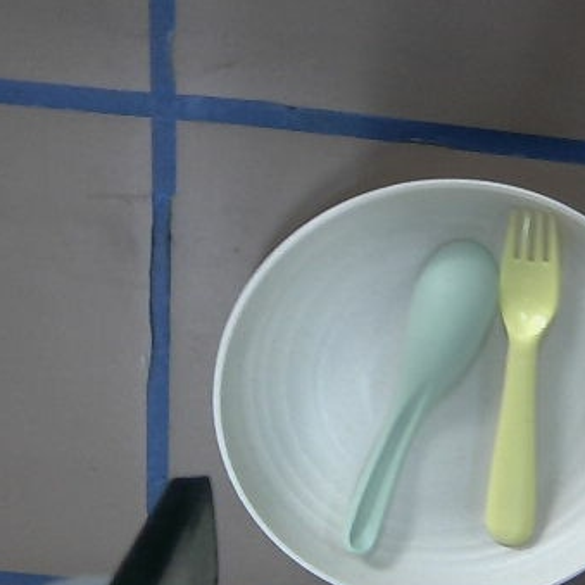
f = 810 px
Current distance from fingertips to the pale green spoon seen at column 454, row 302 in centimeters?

17.7cm

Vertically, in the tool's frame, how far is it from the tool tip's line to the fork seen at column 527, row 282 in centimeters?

up 0.7cm

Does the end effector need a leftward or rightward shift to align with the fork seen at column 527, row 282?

right

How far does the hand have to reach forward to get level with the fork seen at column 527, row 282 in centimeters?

18.3cm

